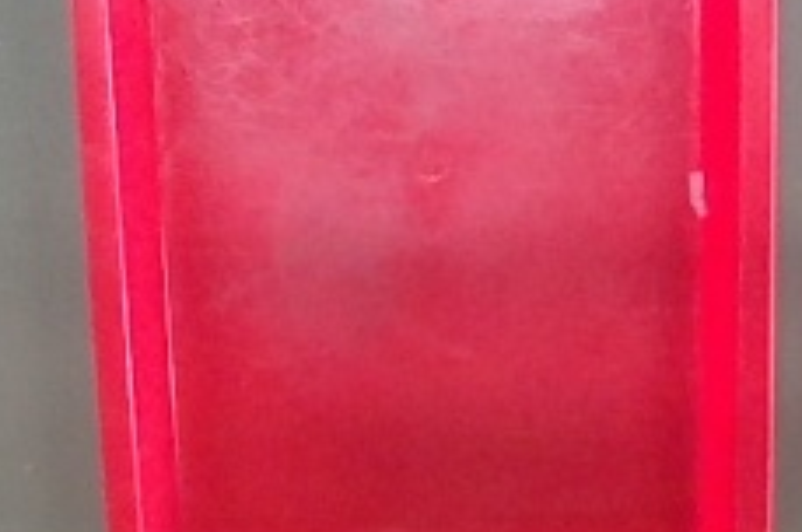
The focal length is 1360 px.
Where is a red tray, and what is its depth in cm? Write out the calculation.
Pixel: (425, 253)
Edges: (86, 234), (772, 216)
Span in the image = sqrt((772 - 86)^2 + (234 - 216)^2) = 686 px
Actual span ≈ 26.5 cm
Depth = focal length * actual span / span in the image = 1360 * 26.5 / 686 = 52.5 cm
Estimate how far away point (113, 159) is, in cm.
51.7
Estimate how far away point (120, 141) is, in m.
0.520
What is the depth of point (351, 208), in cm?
54.8
